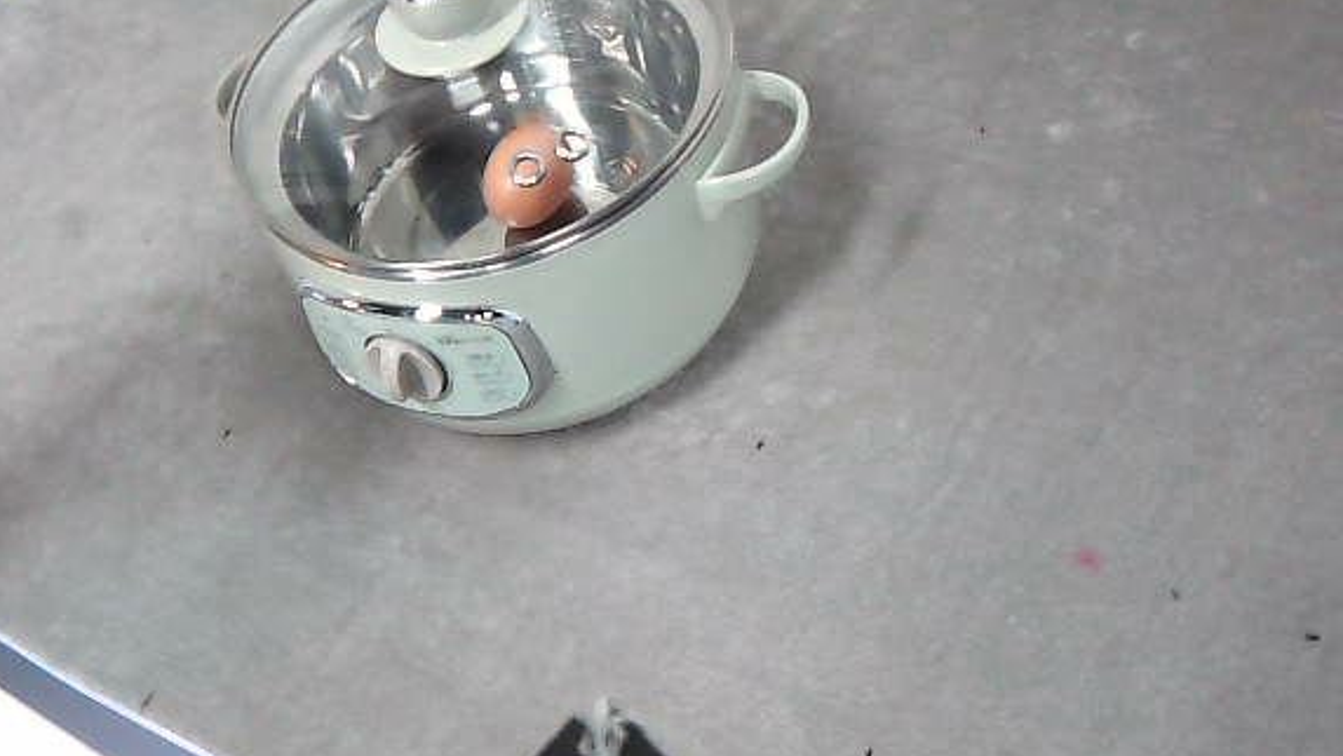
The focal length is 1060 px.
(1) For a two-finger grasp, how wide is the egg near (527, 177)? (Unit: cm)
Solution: 4.2 cm
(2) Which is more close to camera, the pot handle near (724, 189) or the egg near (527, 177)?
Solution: the pot handle
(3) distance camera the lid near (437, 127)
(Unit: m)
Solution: 0.561 m
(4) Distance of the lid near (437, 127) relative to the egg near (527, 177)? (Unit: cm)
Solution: 7.3 cm
